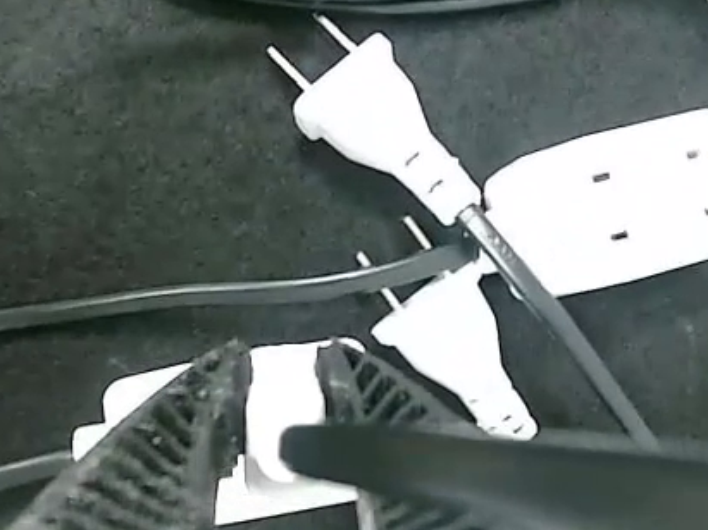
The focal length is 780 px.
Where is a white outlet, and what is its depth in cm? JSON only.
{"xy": [636, 202], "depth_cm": 15.5}
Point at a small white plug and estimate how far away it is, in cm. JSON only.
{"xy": [360, 107], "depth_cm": 15.0}
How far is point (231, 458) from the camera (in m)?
0.114
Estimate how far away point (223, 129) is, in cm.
16.3
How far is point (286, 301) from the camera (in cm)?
16.1
